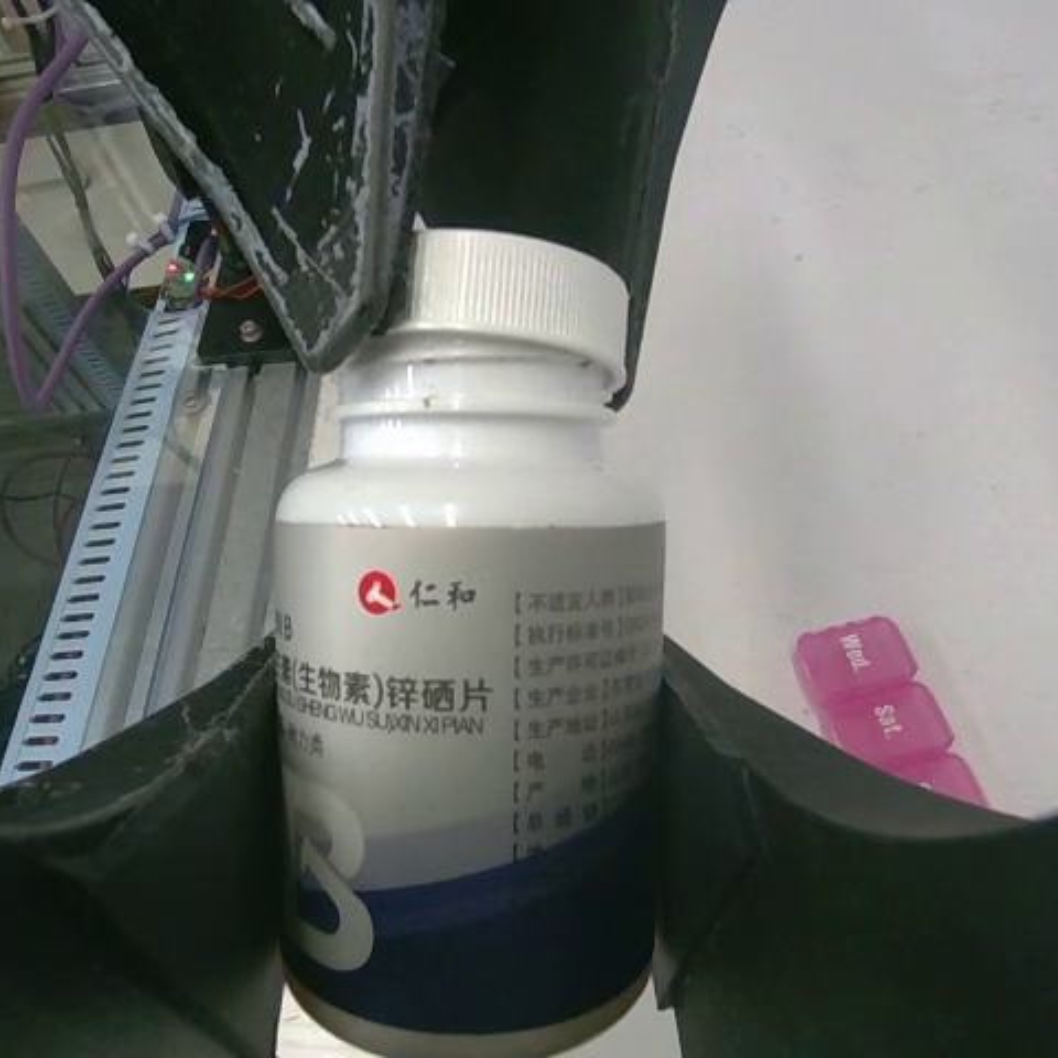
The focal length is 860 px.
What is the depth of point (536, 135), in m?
0.129
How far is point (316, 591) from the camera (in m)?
0.096
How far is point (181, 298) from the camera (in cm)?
55.0
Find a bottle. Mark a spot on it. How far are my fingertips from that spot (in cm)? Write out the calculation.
Where the fingertips would meet: pixel (471, 637), depth ≈ 14.9 cm
Bottle: pixel (468, 574), depth ≈ 9.0 cm
Ahead = object depth - fingertip depth = 9.0 - 14.9 = -5.9 cm
Right of the fingertips ≈ 0.0 cm
Down from the fingertips ≈ -1.4 cm
Total distance = √(ahead² + right² + down²) = √((-5.9)² + 0.0² + (-1.4)²) = 6.1 cm
